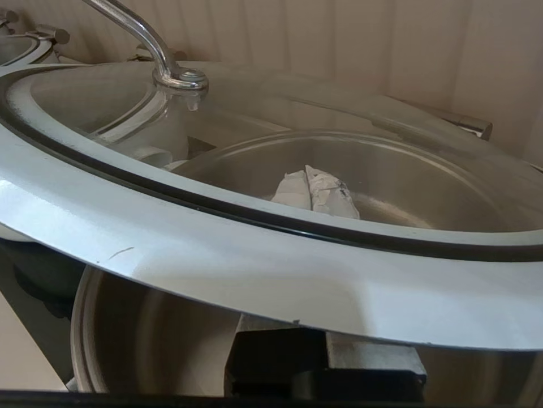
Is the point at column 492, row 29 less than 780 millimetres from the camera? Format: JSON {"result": true}
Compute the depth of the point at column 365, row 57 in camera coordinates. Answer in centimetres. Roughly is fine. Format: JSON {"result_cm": 43}
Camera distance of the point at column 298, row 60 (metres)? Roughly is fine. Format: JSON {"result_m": 0.50}
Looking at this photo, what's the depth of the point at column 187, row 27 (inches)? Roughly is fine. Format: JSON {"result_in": 24}
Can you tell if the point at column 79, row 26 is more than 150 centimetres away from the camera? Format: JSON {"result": false}
